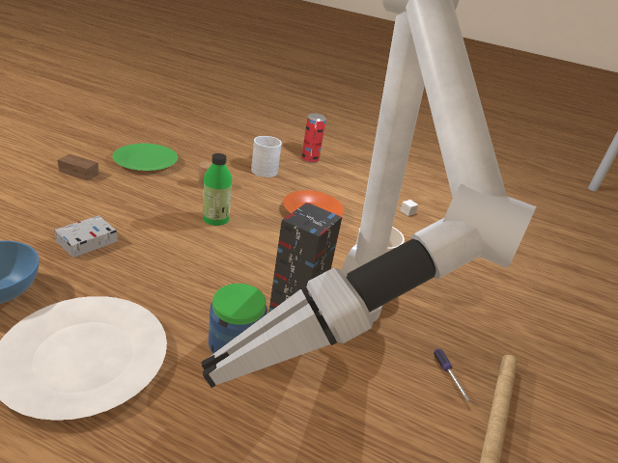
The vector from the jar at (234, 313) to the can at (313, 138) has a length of 30.2 inches.
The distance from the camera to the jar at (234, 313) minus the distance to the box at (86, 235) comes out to -8.3 inches.
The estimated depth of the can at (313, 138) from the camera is 53.9 inches.
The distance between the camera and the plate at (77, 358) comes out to 28.3 inches.
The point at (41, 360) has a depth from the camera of 27.8 inches.
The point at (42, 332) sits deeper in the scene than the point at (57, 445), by 5.3 inches.
